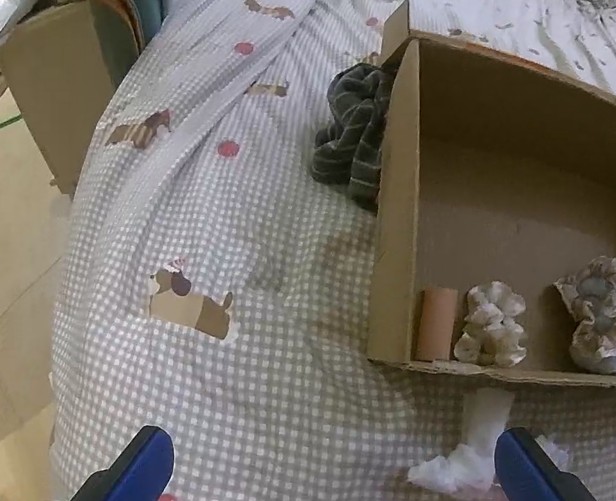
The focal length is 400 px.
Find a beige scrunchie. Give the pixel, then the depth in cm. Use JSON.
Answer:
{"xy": [492, 327], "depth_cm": 23.0}

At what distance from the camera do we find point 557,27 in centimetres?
73.8

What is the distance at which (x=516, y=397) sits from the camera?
0.702 feet

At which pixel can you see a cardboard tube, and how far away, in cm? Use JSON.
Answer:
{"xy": [438, 323], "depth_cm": 25.0}

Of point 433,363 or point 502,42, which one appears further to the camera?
point 502,42

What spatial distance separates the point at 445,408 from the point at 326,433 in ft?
0.24

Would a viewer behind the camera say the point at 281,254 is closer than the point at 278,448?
No

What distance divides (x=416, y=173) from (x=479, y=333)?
0.431 feet

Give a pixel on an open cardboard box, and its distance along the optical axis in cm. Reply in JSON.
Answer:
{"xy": [531, 372], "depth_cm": 16.7}

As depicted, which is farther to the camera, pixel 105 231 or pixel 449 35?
pixel 449 35

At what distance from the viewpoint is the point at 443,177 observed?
290 mm

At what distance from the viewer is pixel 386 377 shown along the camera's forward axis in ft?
0.74

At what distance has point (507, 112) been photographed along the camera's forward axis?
24.5 cm

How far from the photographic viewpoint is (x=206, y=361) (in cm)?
23.5

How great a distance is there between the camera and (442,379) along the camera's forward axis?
0.22 m

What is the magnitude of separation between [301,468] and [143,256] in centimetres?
19.3

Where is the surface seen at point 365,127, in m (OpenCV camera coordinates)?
(0.045, -0.102, 0.312)

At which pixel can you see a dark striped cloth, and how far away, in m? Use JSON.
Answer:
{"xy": [353, 134], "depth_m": 0.314}

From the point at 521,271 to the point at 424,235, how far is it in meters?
0.08

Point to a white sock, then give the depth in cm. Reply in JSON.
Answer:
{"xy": [470, 448], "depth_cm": 18.3}

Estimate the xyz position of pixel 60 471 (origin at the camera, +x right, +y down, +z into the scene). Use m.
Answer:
(-0.175, 0.142, 0.201)

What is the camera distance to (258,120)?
385mm
